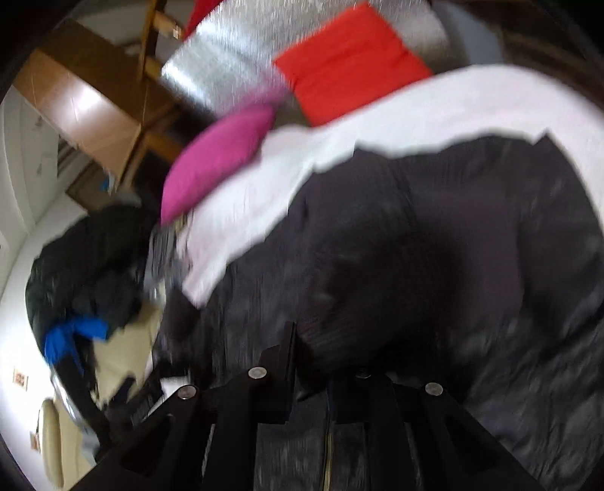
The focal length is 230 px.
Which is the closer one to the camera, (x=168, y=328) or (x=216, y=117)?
(x=168, y=328)

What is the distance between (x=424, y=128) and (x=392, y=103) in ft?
0.57

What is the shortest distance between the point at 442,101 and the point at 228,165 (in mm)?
461

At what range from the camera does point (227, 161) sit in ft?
1.48

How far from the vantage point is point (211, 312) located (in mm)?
332

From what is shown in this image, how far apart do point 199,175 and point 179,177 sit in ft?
0.31

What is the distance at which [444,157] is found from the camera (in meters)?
0.20

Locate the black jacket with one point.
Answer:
(434,246)

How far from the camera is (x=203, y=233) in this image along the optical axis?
613 mm

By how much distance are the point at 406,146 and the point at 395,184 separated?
0.393 ft

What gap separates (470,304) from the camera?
12.5 centimetres

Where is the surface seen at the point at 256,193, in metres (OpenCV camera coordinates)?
(-0.112, -0.162, 0.498)

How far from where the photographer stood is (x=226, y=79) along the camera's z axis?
2.043ft

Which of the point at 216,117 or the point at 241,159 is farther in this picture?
the point at 216,117

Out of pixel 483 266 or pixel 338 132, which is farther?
pixel 338 132

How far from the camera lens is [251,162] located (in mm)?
506

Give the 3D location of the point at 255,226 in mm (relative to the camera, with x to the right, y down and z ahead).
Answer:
(-108, -83, 486)

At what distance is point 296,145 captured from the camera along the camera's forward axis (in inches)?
19.39
